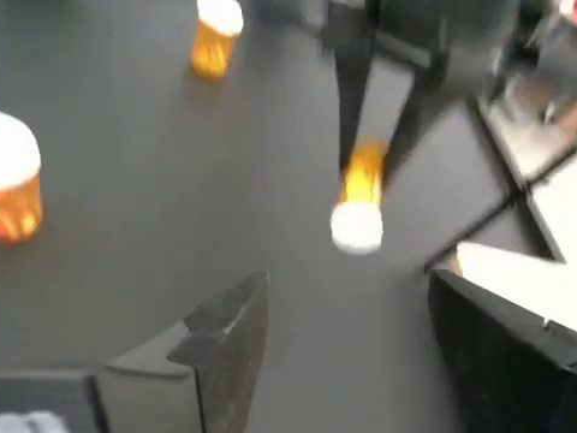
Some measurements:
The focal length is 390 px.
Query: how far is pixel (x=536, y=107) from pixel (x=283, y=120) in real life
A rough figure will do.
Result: Just about 352 cm.
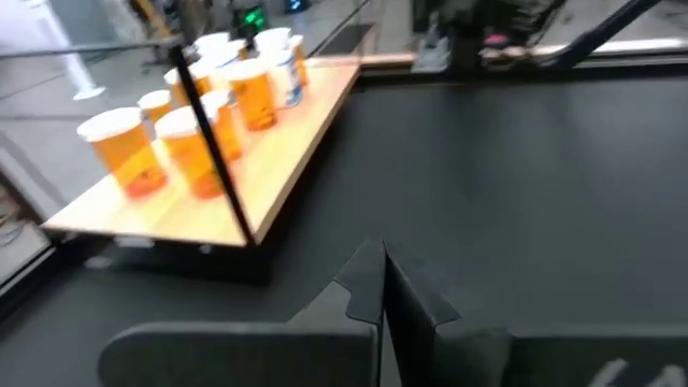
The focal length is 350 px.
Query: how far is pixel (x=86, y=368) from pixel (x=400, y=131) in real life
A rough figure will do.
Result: Just about 38 cm.
